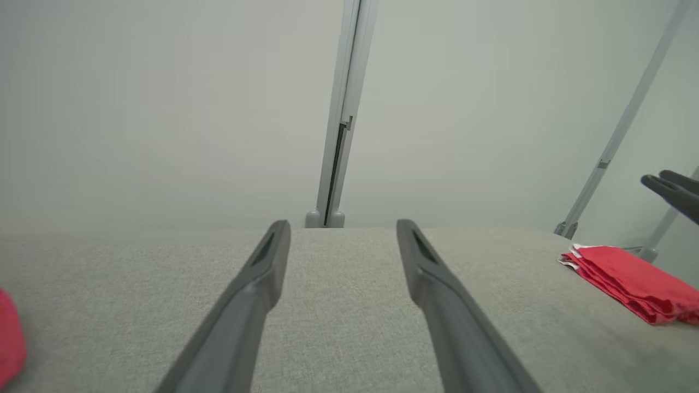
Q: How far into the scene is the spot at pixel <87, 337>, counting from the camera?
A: 19.8 cm
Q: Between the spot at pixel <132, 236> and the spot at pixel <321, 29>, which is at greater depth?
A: the spot at pixel <321, 29>
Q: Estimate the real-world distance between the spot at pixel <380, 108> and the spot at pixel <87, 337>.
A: 65.7 cm
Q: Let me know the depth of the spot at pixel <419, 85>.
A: 67.4 cm
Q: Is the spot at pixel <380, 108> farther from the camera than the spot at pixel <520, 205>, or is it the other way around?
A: the spot at pixel <520, 205>
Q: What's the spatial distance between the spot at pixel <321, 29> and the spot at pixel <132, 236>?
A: 51.8 cm
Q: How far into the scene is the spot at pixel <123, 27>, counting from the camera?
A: 46.4 cm
